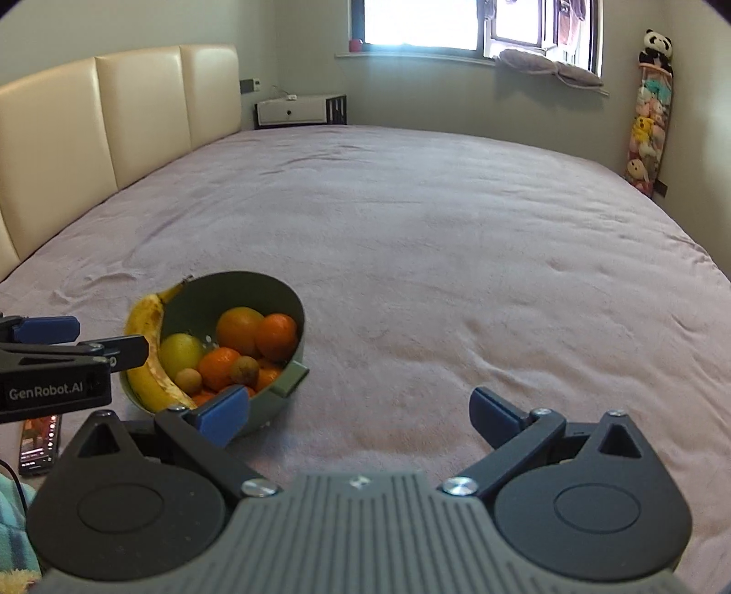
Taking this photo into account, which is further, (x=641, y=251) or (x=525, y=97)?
(x=525, y=97)

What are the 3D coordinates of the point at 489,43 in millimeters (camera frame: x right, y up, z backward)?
(886, 1843, -1727)

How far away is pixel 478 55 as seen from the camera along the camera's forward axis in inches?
66.38

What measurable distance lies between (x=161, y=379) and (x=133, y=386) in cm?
3.0

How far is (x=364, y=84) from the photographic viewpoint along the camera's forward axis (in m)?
1.937

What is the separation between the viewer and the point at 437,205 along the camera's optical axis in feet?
2.321

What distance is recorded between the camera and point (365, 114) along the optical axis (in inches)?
81.14

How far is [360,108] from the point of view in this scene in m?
2.043

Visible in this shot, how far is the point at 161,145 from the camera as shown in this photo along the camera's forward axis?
1.092 metres

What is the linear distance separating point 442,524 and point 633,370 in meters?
0.437

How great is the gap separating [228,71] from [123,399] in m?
1.694

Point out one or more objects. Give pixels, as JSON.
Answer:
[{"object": "phone", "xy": [39, 439]}]

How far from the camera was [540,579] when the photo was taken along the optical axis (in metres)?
0.033

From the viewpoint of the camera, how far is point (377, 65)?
1841 millimetres

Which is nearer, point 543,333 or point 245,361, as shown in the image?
point 245,361

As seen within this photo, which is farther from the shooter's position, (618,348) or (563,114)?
(563,114)

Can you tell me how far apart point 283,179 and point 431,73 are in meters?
1.624

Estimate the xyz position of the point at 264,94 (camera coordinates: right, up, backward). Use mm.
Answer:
(-646, 1419, -1888)
